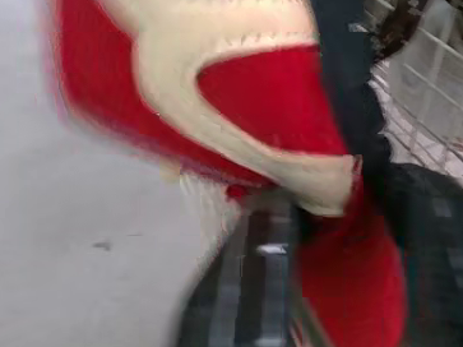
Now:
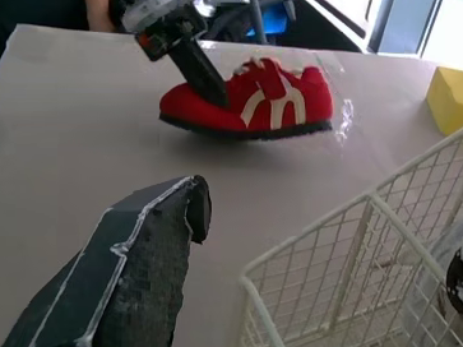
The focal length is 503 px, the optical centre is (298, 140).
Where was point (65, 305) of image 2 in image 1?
on the gripper
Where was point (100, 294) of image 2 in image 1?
on the gripper
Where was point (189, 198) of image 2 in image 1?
on the gripper
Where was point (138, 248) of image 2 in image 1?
on the gripper
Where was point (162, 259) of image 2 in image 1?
on the gripper
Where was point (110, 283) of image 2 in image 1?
on the gripper
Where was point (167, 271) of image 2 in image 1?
on the gripper
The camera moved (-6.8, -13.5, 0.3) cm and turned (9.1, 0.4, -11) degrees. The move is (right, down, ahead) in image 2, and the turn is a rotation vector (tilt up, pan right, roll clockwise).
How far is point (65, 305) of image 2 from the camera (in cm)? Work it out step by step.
Match in image 1: it moves with the camera, so can't triangulate
Depth ≈ 6.2 cm
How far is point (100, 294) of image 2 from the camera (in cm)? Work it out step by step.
Match in image 1: it moves with the camera, so can't triangulate
Depth ≈ 6.2 cm
